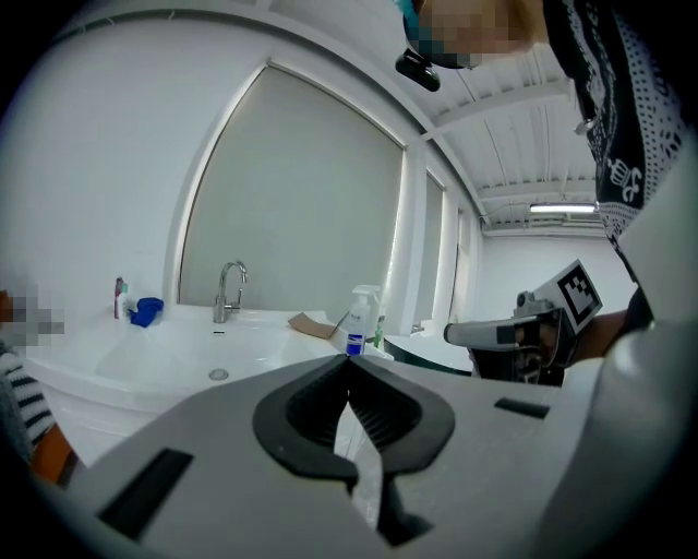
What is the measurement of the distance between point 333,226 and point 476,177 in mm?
2904

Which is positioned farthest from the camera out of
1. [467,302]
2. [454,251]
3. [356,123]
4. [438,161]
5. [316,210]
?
[467,302]

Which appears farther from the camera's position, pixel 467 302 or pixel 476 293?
pixel 476 293

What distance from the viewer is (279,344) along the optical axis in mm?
625

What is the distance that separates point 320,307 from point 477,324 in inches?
40.87

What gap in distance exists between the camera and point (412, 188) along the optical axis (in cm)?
150.7

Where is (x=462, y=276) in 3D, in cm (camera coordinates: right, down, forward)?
(217.2, -0.2, 270.2)

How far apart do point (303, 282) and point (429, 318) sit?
6.515 feet

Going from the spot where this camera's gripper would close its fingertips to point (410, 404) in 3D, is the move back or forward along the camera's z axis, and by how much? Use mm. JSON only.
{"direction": "back", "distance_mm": 58}

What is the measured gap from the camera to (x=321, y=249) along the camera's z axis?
1088 millimetres

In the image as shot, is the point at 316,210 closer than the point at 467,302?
Yes

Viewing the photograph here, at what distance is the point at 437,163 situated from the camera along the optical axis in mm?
1754

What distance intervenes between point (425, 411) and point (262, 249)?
97.3 cm

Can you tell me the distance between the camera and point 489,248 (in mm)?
3233

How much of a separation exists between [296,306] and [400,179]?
1.634 metres

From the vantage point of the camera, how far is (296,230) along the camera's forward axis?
0.967m

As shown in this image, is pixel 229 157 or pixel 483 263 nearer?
pixel 229 157

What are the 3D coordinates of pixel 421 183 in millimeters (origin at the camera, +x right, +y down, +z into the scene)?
(805, -1000, 1543)

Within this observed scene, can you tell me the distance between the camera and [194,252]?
643 mm

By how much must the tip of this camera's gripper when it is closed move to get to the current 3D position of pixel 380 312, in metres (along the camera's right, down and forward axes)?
(0.321, 0.301, 1.471)

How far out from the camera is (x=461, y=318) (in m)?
2.630

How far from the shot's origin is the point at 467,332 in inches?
5.93

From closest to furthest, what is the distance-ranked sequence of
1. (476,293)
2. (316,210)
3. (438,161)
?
(316,210) < (438,161) < (476,293)

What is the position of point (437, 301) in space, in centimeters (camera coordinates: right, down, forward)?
(134.9, 37.1, 223.9)

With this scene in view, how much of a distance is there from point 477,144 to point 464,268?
2065 mm

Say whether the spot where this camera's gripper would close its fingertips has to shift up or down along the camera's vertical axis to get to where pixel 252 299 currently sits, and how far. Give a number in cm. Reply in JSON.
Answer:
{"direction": "down", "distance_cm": 7.4}

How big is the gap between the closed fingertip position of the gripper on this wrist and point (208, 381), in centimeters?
60.7
